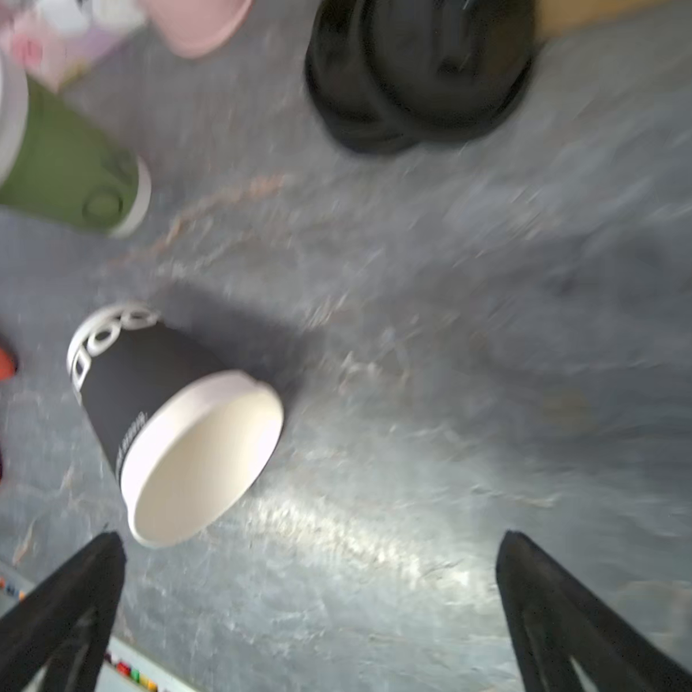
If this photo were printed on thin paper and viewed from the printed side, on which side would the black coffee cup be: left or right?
left
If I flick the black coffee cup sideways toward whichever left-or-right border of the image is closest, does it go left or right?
left
